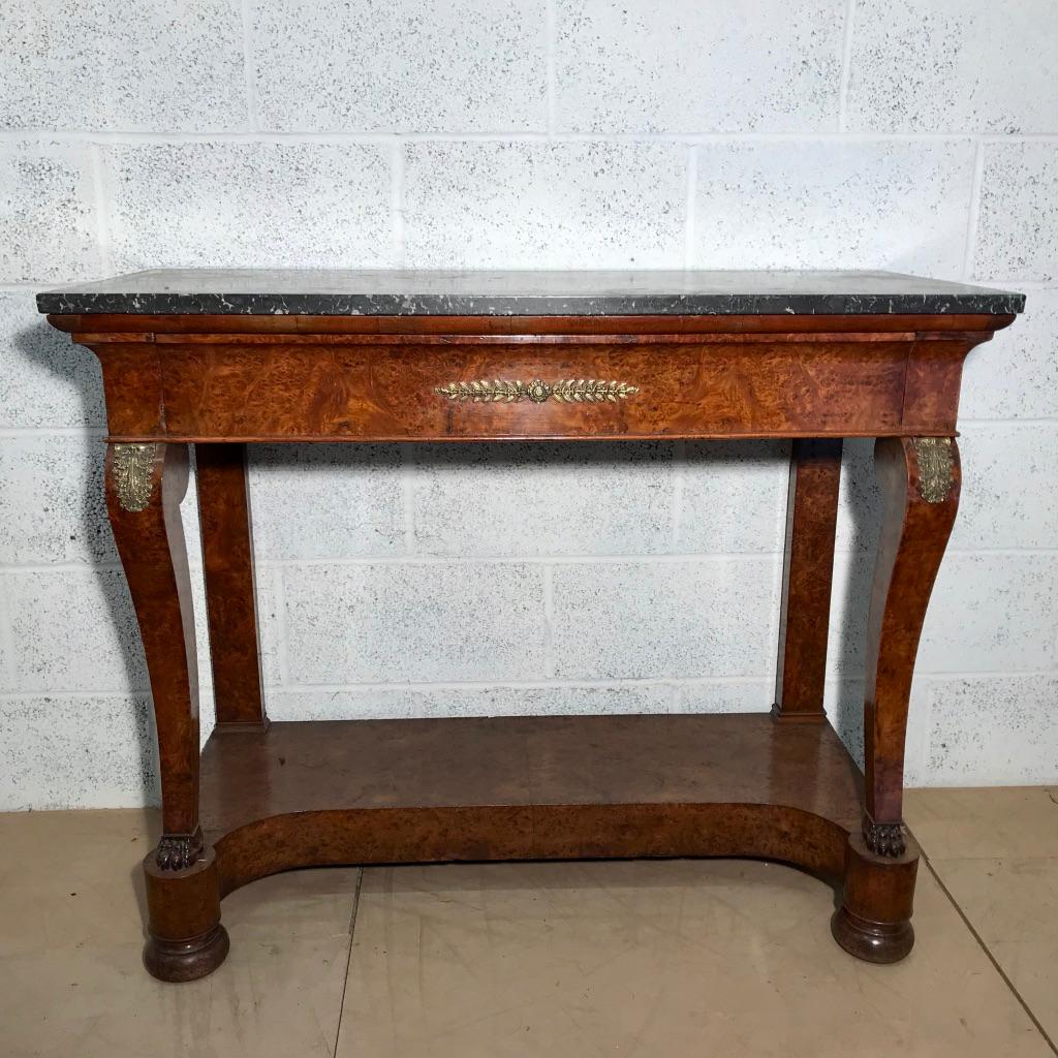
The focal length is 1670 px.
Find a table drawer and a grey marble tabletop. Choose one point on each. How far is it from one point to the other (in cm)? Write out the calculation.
Table drawer: at (531, 387), depth: about 194.0 cm
Grey marble tabletop: at (511, 291), depth: about 193.3 cm
Difference in the image plane: about 11.3 cm
Depth difference = 194.0 - 193.3 = 0.7 cm
Straight-line distance = sqrt(difference in the image plane^2 + depth difference^2) = sqrt(11.3^2 + 0.7^2) = 11.3 cm
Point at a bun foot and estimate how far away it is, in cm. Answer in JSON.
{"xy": [876, 902], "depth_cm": 215.2}
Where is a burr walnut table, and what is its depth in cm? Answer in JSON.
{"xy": [572, 396], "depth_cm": 194.3}
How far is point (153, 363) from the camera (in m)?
1.93
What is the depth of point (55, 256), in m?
2.34
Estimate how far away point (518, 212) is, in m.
2.35
